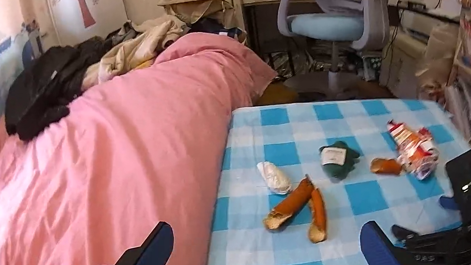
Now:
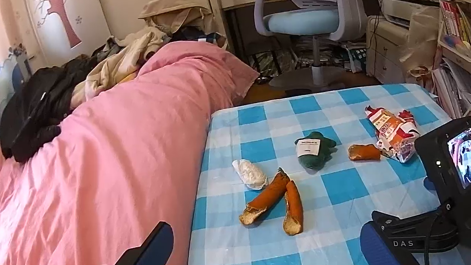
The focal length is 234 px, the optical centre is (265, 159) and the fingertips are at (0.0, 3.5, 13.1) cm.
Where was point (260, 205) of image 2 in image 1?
[286, 210]
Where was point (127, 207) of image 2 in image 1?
[145, 201]
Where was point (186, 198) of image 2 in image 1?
[208, 196]
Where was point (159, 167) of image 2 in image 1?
[180, 162]
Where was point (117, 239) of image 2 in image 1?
[134, 235]
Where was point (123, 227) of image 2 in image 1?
[140, 222]
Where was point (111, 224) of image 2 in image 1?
[127, 218]
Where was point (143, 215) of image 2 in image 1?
[162, 211]
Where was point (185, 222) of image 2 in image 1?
[207, 222]
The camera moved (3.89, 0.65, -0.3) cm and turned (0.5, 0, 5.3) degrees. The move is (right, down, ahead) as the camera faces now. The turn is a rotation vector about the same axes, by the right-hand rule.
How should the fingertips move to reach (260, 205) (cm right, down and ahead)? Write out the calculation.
Match in image 1: (286, 210)
Lens distortion: small
Without the rotation = (286, 210) rotated by (-0.5, 0, -5.3) degrees = (291, 210)
Parallax in x = 291 - 260 = 31 px
Pixels from centre = 291 - 265 = 26 px
Depth = (focal length × move right - pixels from centre × move ahead) / parallax = (234 × 3.89 - 26 × (-0.3)) / 31 = (910.26 - (-7.8)) / 31 = 918.06 / 31 = 29.6 cm
Right of the camera = (x - centre x) × depth / focal length = (260 - 265) × 29.6 / 234 = -0.6 cm
Down from the camera = (y - centre y) × depth / focal length = (205 - 159) × 29.6 / 234 = 5.8 cm
From the fingertips = (right, down, depth) - fingertips = (-0.6, 5.8, 29.6) - (0.0, 3.5, 13.1) = (-0.6, 2.3, 16.5) cm
Between the fingers? no
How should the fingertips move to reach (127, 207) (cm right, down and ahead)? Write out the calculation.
Match in image 1: (145, 201)
Lens distortion: too large to triangulate
Depth by eye ≈ 27.7 cm
Right of the camera ≈ -19.1 cm
Down from the camera ≈ 6.6 cm
From the fingertips = (right, down, depth) - fingertips = (-19.1, 6.6, 27.7) - (0.0, 3.5, 13.1) = (-19.1, 3.1, 14.6) cm
Between the fingers? no
